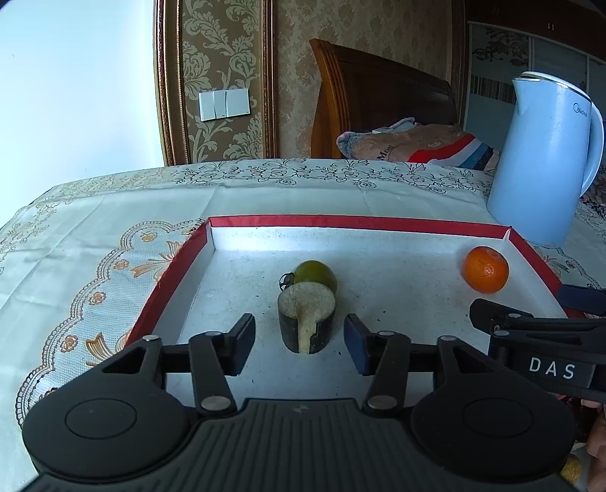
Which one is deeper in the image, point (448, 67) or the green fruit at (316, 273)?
point (448, 67)
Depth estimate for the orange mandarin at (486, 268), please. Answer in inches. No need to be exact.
8
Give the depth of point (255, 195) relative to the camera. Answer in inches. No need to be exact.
15
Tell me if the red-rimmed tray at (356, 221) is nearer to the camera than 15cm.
no
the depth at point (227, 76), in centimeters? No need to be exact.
72
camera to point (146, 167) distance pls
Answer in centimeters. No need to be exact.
70
